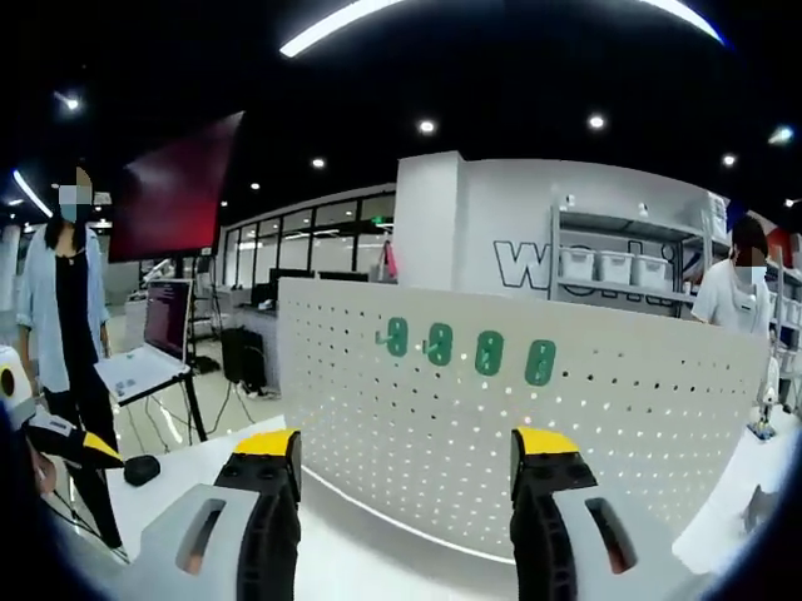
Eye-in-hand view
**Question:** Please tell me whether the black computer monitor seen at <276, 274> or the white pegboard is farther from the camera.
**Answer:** The black computer monitor

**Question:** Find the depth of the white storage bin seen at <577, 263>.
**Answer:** About 1.702 m

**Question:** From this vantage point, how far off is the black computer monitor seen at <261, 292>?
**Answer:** About 2.613 m

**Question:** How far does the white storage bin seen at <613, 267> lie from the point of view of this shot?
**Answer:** About 1.527 m

